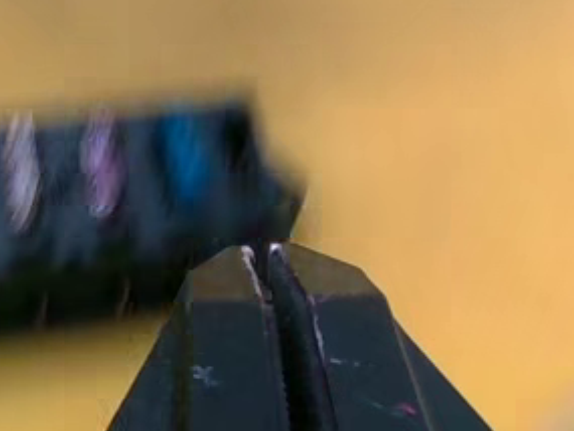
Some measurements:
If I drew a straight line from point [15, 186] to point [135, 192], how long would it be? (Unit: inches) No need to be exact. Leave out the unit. 1
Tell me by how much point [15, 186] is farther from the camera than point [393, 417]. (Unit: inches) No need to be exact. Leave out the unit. 4
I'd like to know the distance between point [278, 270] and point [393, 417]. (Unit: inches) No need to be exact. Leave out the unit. 1
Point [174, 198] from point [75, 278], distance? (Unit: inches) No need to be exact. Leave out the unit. 1
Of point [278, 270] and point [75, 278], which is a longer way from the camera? point [75, 278]
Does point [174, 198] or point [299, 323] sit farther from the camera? point [174, 198]
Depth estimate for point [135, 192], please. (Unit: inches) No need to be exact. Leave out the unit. 7
